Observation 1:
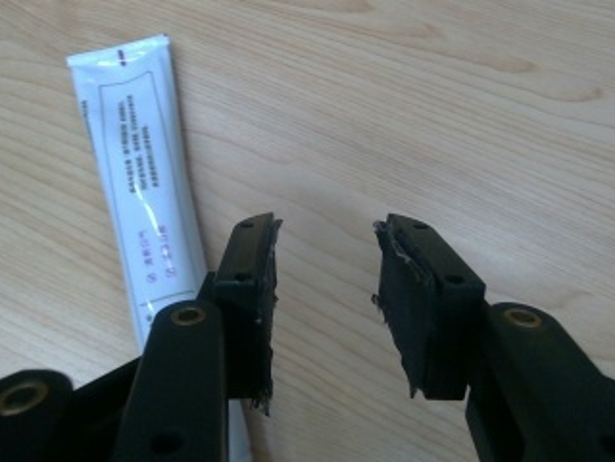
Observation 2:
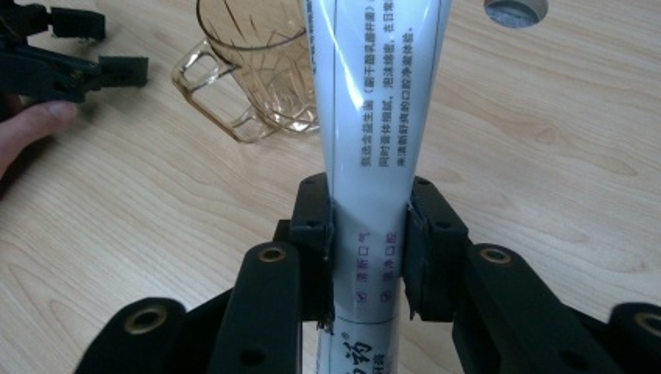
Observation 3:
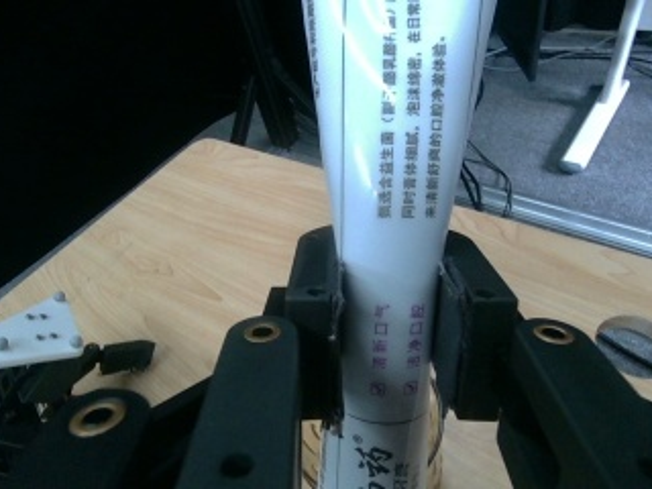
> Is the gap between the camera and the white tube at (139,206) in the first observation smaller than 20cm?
Yes.
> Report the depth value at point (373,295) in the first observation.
Somewhere near 17.1cm.
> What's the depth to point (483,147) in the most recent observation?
141.6cm from the camera.
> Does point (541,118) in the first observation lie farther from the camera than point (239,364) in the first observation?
Yes.
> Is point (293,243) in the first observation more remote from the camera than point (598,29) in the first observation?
No.
